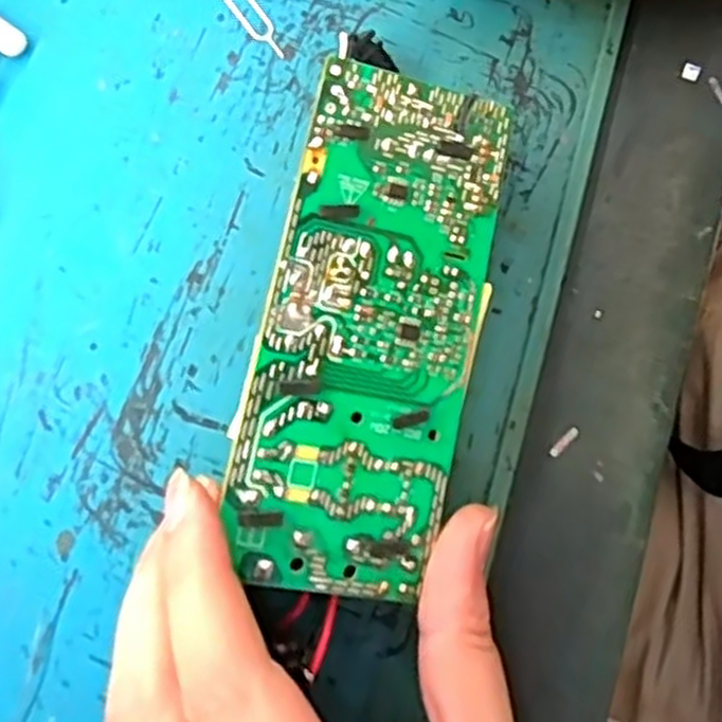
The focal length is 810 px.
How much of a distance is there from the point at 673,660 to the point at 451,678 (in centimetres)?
26.3

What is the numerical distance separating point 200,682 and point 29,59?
0.18 metres

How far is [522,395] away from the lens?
246 mm

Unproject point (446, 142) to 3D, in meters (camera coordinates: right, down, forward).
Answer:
(0.024, -0.061, 0.217)

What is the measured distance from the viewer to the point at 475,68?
0.798 feet

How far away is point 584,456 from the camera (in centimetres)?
24.7

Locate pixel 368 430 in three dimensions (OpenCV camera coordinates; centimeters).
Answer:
(0.3, 1.5, 22.0)

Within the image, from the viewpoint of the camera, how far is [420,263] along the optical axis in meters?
0.22

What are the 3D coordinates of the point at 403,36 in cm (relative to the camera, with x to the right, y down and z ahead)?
(1.4, -10.5, 24.4)

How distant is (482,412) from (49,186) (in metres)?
0.15

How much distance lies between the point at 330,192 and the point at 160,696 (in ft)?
0.39

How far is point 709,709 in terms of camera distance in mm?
434

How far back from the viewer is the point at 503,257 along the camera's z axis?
24.5cm

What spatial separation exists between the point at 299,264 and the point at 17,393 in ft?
0.32

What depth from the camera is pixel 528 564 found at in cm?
25.1

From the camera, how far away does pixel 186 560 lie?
203 millimetres

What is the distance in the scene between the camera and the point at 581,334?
0.25 metres

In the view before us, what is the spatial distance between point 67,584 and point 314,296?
0.11 metres
